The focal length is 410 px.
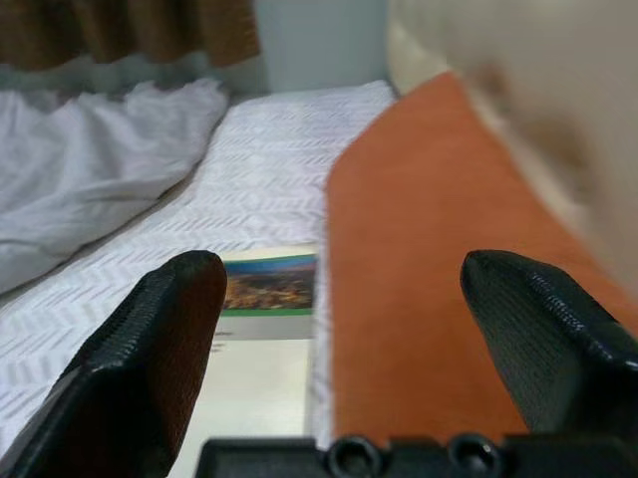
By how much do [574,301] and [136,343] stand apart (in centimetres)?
7.3

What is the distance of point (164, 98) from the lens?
3.127 feet

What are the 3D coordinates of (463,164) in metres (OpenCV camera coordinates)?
(0.118, -0.058, 0.332)

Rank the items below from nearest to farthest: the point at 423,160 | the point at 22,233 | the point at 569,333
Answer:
the point at 569,333 < the point at 423,160 < the point at 22,233

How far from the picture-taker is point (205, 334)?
89 mm

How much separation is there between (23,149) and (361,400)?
870 mm

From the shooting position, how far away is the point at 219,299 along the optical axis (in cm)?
10.3

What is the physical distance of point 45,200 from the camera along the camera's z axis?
54.8cm

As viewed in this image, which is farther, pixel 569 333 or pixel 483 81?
pixel 483 81

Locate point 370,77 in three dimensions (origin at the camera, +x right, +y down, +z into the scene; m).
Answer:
(0.131, -0.403, 1.029)

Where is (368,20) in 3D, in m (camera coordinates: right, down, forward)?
(0.116, -0.507, 0.950)

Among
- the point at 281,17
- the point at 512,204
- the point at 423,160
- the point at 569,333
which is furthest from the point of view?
the point at 281,17

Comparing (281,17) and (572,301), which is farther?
(281,17)

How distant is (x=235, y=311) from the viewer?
0.449 meters

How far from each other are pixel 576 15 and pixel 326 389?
356 mm

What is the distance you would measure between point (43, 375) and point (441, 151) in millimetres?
439

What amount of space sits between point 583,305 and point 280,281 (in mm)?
422

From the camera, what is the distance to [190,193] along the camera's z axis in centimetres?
67.3

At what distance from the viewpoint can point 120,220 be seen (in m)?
0.594

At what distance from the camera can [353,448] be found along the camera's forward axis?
5.3 centimetres

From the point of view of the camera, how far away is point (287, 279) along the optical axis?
0.480 metres

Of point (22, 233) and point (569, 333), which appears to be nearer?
point (569, 333)

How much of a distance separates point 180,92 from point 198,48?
110mm
